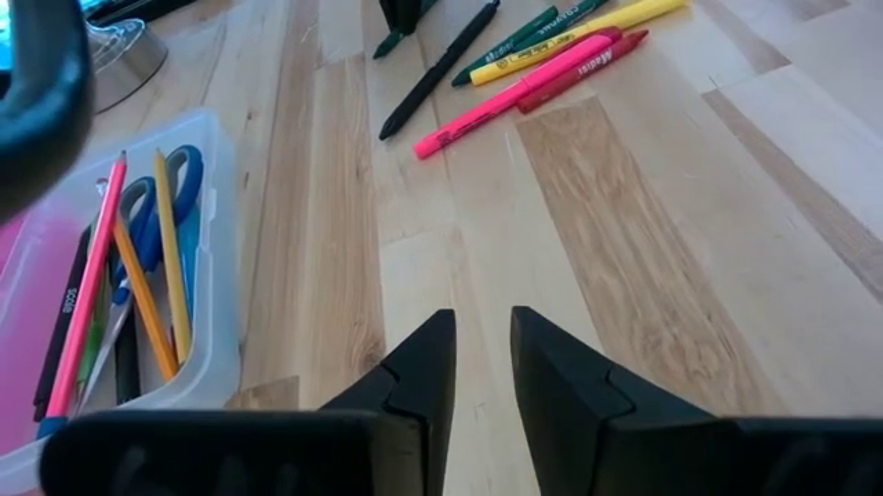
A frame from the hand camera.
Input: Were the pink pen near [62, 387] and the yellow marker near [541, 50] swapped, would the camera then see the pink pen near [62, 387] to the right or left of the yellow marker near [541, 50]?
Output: right
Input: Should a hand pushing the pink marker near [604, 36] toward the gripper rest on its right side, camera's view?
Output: yes
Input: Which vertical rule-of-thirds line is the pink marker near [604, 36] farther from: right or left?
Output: left
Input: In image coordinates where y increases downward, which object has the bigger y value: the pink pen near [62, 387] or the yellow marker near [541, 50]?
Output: the pink pen
